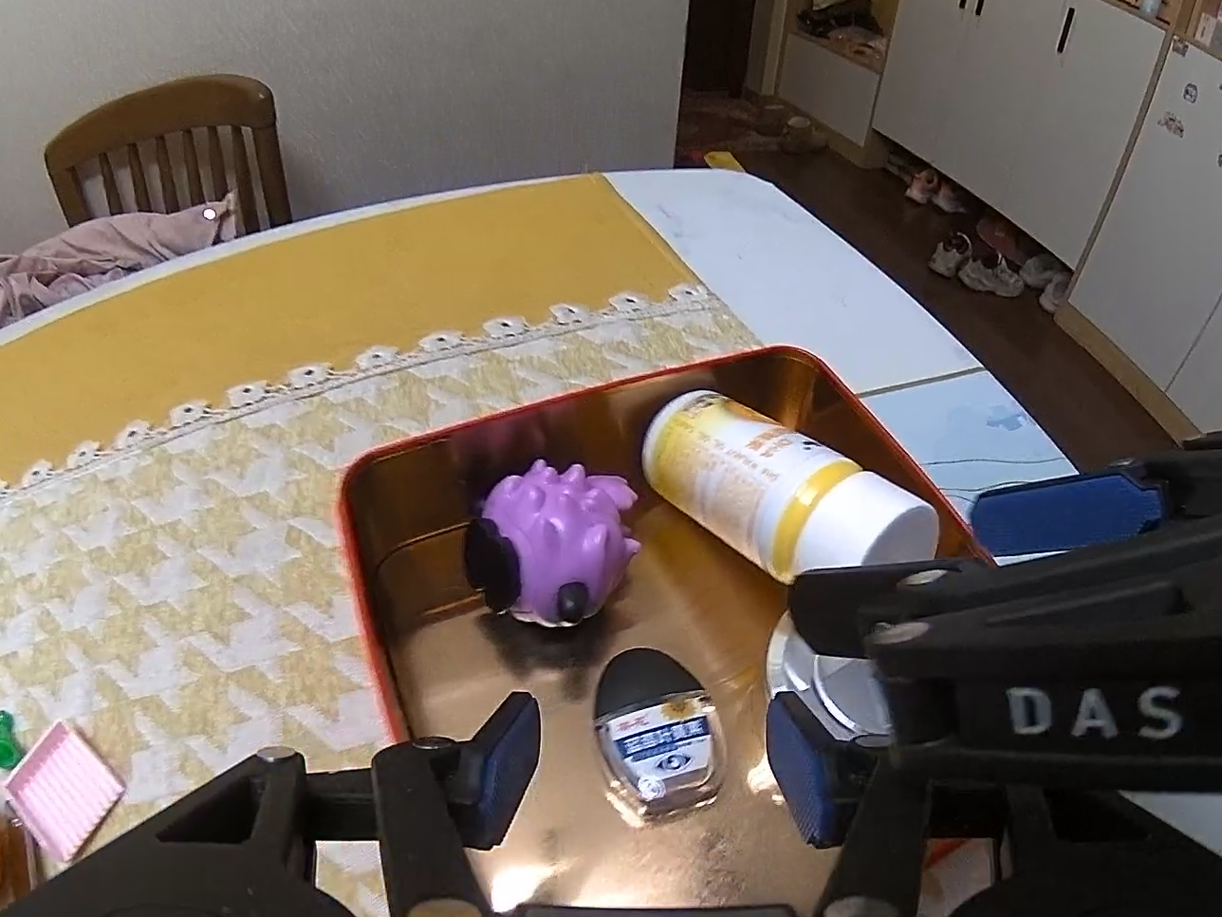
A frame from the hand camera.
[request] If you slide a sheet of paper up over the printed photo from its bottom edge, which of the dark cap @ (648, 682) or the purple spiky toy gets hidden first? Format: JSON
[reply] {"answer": "the dark cap"}
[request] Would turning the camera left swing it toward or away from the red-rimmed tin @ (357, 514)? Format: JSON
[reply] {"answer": "toward"}
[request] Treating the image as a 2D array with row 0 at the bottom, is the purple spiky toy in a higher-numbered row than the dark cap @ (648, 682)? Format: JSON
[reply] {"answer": "yes"}
